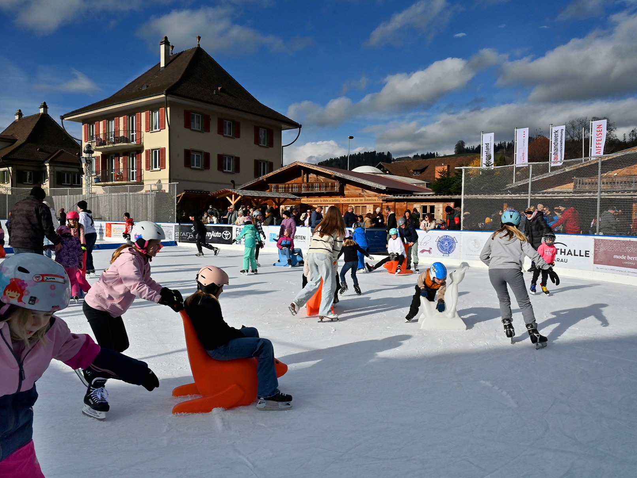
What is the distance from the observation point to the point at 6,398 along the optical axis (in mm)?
1706

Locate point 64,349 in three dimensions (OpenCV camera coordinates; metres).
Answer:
(-1.08, 0.47, 2.03)

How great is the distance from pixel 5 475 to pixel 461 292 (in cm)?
836

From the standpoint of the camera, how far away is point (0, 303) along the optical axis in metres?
1.64

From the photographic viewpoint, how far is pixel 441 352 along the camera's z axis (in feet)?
16.9

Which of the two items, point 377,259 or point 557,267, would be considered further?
point 377,259

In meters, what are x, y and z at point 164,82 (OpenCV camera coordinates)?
(-9.99, -10.14, 31.09)

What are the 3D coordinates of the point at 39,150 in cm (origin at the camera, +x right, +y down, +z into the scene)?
(-2394, -755, 4078)

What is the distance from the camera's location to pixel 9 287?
1.62m

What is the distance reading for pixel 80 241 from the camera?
7.91 metres

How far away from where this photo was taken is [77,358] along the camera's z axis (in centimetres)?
208

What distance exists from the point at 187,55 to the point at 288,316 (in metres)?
31.7

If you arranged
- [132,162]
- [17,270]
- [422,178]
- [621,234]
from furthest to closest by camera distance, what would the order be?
[422,178] → [132,162] → [621,234] → [17,270]

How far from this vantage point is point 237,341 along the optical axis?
11.3 ft

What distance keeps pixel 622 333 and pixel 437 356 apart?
115 inches

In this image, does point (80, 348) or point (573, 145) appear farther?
point (573, 145)

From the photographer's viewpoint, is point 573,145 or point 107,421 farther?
point 573,145

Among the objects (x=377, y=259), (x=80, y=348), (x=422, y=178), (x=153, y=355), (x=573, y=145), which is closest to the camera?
(x=80, y=348)

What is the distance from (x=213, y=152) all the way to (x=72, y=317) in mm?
26549

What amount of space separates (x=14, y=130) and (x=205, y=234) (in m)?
39.6

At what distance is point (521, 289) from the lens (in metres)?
5.41

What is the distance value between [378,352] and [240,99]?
104ft

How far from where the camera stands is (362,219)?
72.5 ft
